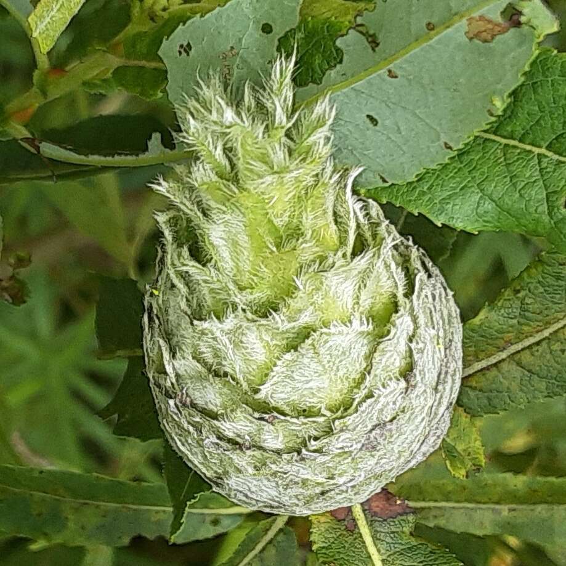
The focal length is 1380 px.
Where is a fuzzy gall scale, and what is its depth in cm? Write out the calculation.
Position in the image: (291, 314)
Edge pixels: (217, 77), (343, 505)
Size in pixels = √((343 − 217)² + (505 − 77)²) = 446 px
True size ≈ 3.2 cm
Depth = focal length × true size ÷ size in pixels = 1380 × 3.2 ÷ 446 = 9.9 cm
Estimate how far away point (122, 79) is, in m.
0.113
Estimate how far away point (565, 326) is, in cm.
11.8
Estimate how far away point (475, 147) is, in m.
0.107
